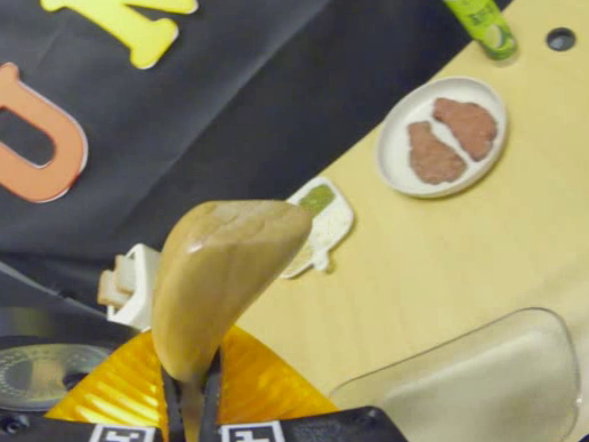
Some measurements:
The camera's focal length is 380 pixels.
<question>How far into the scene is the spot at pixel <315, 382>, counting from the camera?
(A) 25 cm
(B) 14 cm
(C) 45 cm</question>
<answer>(C)</answer>
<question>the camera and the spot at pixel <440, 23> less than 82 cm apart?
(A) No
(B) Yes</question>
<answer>(B)</answer>
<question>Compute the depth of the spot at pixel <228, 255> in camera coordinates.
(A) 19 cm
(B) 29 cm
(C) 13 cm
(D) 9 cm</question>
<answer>(D)</answer>
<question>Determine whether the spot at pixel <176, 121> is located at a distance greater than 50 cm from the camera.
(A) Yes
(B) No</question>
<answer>(A)</answer>
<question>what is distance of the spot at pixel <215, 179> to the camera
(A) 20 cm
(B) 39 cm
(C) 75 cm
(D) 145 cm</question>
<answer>(C)</answer>
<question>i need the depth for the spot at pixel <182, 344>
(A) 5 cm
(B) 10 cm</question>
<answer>(B)</answer>
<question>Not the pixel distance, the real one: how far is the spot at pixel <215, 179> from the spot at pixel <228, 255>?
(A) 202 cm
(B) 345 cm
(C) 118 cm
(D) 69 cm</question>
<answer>(D)</answer>
